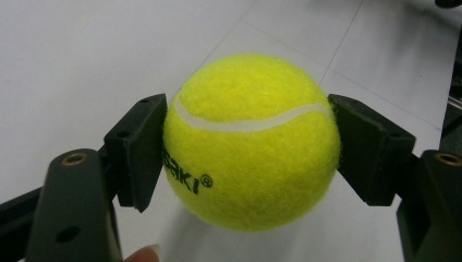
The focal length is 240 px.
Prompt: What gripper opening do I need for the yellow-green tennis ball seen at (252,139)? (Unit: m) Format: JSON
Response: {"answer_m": 0.067}

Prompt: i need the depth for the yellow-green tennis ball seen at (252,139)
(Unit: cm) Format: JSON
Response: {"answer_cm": 7.6}

